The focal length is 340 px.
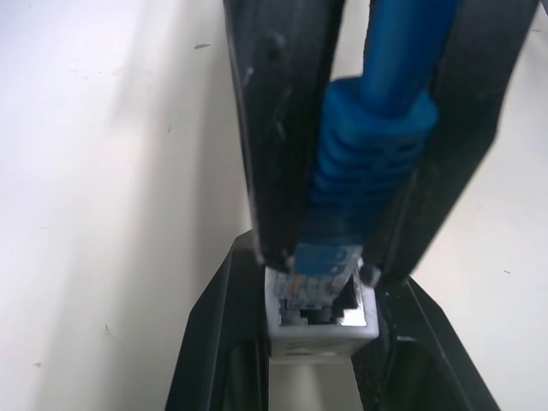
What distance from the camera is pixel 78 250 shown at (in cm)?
10.6

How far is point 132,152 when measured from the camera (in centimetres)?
12.3

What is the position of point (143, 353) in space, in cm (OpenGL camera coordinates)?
(-3.7, -4.1, -9.4)

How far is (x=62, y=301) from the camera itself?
9.9cm

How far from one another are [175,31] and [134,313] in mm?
126

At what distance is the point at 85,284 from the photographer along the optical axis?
101 mm

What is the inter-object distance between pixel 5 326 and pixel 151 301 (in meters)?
0.041

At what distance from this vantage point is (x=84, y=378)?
90 mm

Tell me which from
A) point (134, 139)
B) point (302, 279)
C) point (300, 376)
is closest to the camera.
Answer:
point (302, 279)

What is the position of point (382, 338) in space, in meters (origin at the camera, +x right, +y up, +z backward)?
(0.020, -0.025, -0.064)

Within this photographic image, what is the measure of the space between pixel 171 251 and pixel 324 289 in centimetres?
6.2

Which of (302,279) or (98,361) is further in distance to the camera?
(98,361)

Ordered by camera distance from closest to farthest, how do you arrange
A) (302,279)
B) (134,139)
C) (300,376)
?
(302,279) → (300,376) → (134,139)

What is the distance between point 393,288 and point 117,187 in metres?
0.095

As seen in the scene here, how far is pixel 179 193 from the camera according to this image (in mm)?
116

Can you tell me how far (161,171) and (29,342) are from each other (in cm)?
6.4

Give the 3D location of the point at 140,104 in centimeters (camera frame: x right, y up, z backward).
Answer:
(-5.3, 4.1, -13.4)

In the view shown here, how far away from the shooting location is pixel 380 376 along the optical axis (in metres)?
0.064

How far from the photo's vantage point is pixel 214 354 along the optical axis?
5.6 centimetres

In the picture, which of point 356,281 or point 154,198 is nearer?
point 356,281

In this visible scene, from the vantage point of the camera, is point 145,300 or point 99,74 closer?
point 145,300

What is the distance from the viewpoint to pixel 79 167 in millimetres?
119

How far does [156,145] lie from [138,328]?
0.065 m
